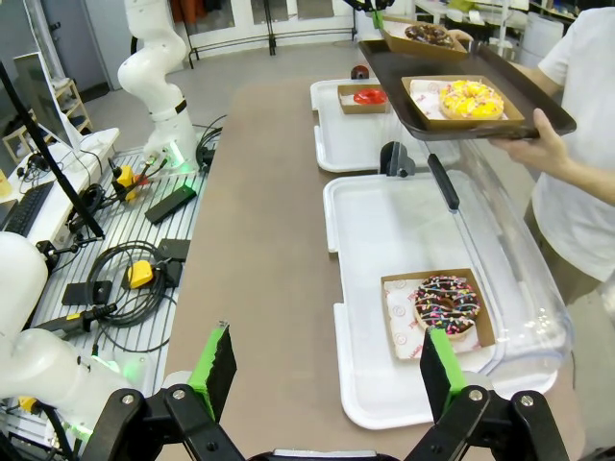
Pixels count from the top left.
depth reading for the surface at column 476, row 187 - 15 in
the surface at column 236, row 294 depth value - 21 in
the surface at column 159, row 173 range from camera - 40 in
the surface at column 207, row 141-the surface at column 59, row 217 closer to camera - the surface at column 59, row 217
the surface at column 437, row 14 z distance from camera - 102 in
